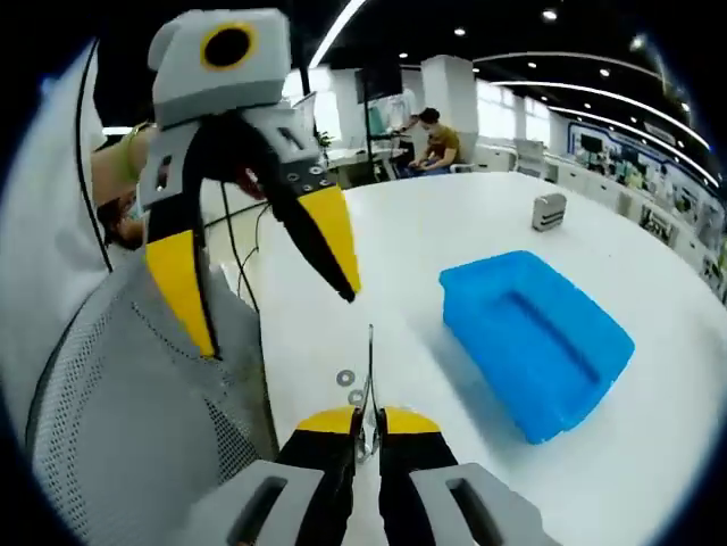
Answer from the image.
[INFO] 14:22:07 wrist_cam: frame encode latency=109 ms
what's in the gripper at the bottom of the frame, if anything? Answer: a thin, shiny metal object
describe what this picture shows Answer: A fisheye view of two grippers with yellow and black fingers at a white table with a blue plastic bin on it, in an office with people in the background.
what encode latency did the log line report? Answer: The log reported an encode latency of 109 ms.
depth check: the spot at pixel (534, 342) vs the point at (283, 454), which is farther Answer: The spot at pixel (534, 342)
